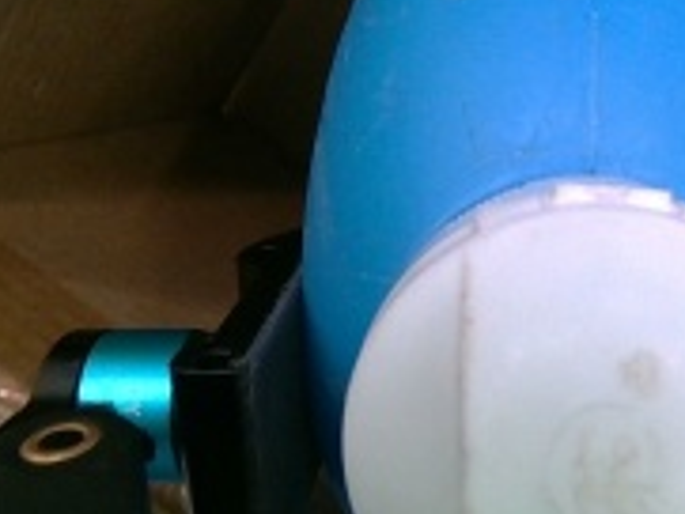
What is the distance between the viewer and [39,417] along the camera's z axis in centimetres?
7.8

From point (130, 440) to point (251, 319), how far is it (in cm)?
1.8

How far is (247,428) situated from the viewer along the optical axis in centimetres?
7.8

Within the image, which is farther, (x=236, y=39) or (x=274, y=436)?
(x=236, y=39)

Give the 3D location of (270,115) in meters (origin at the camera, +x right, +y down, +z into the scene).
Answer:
(-0.020, -0.042, 0.249)

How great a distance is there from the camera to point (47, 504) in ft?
0.217

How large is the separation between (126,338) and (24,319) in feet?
0.098

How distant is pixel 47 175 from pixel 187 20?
0.055 m

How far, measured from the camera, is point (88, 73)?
0.157 metres

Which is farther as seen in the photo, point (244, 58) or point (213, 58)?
point (244, 58)

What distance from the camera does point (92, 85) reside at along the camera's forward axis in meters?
0.162

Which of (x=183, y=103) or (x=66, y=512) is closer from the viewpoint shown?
(x=66, y=512)

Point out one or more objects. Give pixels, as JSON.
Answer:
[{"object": "smooth plastic blue bulb", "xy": [573, 103]}]

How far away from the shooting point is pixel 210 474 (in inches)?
3.14

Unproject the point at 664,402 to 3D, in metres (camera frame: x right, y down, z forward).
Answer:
(0.022, 0.010, 0.054)

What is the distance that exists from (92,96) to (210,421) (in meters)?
0.103

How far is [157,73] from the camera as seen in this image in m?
0.188

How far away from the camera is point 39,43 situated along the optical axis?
0.443 ft
